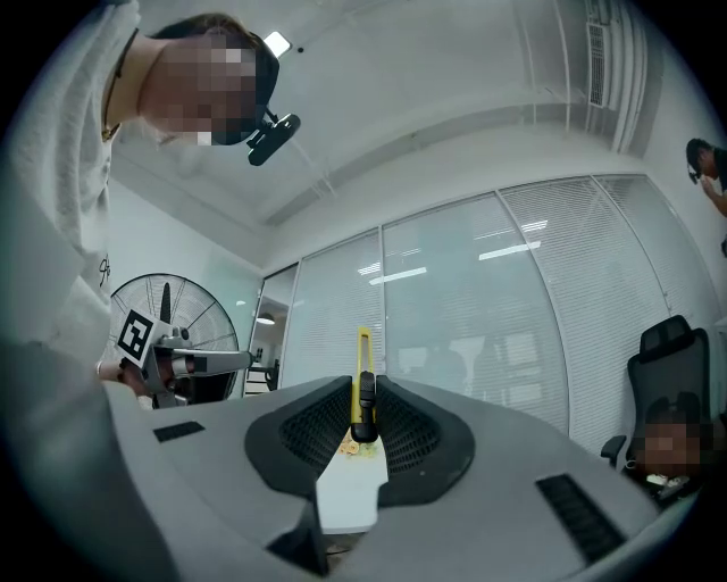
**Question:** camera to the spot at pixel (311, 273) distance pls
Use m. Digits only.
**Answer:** 1.89

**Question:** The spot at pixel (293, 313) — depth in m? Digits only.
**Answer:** 1.80

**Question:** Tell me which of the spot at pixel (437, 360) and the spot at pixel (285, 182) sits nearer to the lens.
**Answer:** spot at pixel (437, 360)

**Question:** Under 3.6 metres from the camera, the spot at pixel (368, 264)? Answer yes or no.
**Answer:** yes

